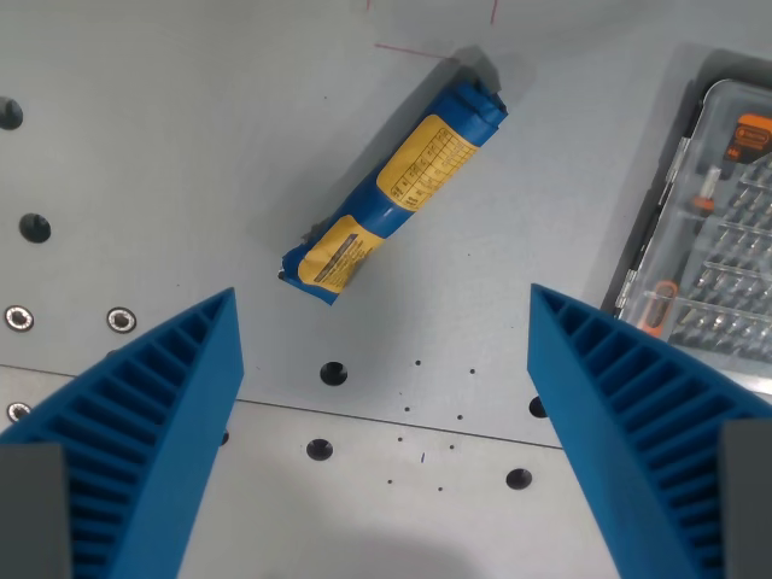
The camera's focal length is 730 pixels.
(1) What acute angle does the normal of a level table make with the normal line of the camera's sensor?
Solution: 25 deg
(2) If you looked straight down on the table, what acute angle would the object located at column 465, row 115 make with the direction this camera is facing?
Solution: 43 deg
